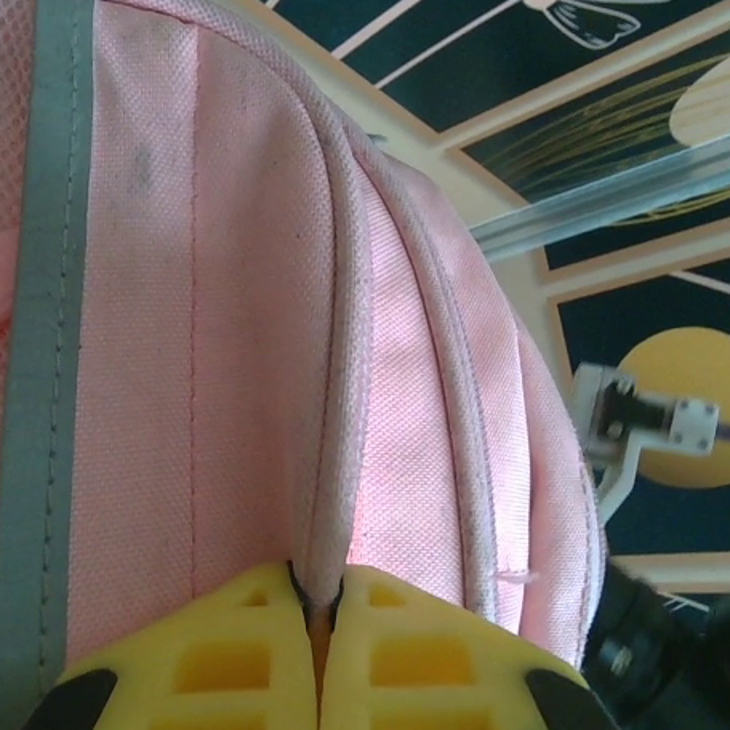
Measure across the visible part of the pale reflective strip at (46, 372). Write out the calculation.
Real size ≈ 1.0 cm
Opposite edges: (8, 370), (75, 374)
Size in pixels = √((75 − 8)² + (374 − 370)²) = 67 px
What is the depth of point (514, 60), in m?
0.48
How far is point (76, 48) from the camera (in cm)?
11.7
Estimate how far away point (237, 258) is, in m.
0.12
